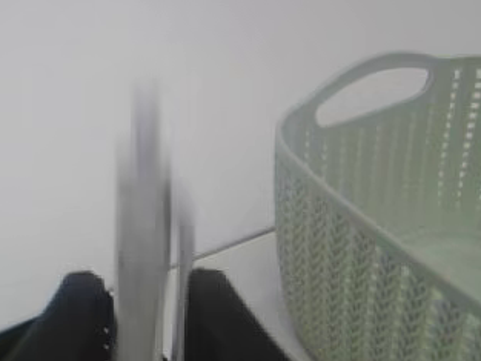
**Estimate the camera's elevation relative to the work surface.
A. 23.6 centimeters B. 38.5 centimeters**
A

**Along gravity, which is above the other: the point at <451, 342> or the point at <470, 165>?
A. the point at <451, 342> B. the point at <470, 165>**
A

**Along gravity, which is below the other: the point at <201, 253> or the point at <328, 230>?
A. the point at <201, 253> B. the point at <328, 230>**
A

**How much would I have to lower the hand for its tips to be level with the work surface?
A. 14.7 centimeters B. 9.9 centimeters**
A

